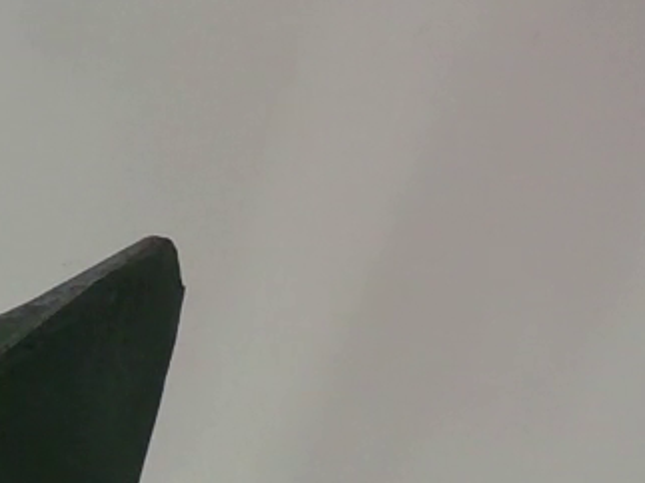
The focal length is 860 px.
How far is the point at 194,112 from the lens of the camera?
385 millimetres

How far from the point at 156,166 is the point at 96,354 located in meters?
0.27

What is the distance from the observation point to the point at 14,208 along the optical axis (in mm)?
380

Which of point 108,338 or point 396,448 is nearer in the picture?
point 108,338

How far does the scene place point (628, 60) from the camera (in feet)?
1.34

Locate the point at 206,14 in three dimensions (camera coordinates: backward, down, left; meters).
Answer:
(-0.382, -0.100, 0.050)

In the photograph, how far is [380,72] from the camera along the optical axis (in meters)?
0.39

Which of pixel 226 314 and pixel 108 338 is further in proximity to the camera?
pixel 226 314

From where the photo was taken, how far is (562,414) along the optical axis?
41.8 centimetres

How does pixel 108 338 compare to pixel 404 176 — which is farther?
pixel 404 176

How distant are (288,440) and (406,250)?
10.0cm

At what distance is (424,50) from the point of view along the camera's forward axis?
1.299 ft

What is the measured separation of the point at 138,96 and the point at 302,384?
14.6 cm

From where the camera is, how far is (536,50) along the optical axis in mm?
403

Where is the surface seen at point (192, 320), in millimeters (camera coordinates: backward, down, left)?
(-392, 33, 54)

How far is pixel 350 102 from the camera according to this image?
0.39 m

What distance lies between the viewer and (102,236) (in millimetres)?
385

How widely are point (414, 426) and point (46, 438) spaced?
318mm

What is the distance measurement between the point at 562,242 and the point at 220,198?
0.16m

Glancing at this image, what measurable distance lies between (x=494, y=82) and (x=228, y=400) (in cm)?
19.0

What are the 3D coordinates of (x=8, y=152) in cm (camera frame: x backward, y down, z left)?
(-37.8, -3.8, 12.8)
